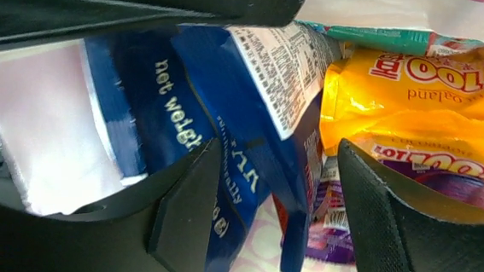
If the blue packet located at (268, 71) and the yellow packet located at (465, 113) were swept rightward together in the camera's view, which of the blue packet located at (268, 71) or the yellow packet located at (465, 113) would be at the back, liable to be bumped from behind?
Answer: the blue packet
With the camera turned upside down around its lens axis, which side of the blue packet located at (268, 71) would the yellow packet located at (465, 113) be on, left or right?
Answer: left
